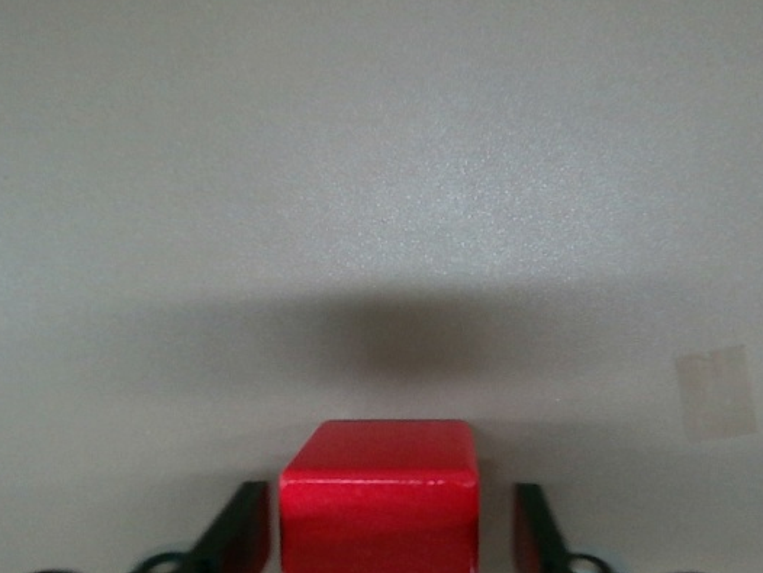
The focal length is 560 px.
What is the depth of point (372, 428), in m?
0.180
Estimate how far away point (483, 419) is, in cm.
18.9
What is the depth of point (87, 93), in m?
0.187
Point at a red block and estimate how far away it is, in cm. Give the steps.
Location: (379, 495)
Opposite edges: (282, 528), (476, 528)
Size in pixels = 476 - 282 = 194 px
Actual size ≈ 4.9 cm
Depth = focal length × actual size / size in pixels = 560 × 4.9 / 194 = 14.1 cm
